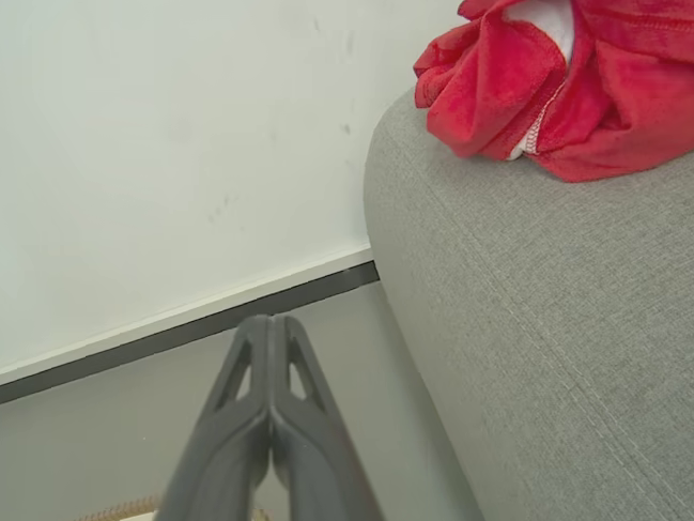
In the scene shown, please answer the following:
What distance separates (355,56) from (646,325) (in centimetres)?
49.3

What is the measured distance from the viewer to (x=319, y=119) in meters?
0.662

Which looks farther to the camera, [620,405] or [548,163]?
[548,163]

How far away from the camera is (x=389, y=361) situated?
68.2 cm

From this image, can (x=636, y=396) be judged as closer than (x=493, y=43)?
Yes

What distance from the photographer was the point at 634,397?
21.6 centimetres

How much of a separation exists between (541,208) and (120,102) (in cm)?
50.3

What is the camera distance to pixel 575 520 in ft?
0.737

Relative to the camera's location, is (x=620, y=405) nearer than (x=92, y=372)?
Yes

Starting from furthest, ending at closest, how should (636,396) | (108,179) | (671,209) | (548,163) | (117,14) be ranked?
(108,179) → (117,14) → (548,163) → (671,209) → (636,396)

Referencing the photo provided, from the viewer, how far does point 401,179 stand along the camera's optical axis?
17.16 inches

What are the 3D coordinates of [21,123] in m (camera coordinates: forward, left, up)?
(0.594, 0.384, 0.164)

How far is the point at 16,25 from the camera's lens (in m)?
0.544

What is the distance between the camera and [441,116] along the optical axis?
0.335 m

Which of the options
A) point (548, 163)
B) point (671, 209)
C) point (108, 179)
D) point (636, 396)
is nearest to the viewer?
point (636, 396)

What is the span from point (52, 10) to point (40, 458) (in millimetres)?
592

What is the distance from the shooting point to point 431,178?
396 millimetres

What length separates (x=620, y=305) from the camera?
244mm

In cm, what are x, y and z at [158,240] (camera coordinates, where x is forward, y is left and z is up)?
(70.7, 26.1, 2.9)

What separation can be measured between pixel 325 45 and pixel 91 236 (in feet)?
1.279

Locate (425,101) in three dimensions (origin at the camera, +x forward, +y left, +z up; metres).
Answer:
(0.420, -0.058, 0.121)

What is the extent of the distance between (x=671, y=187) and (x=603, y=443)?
0.134 m

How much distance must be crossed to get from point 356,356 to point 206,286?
0.812ft
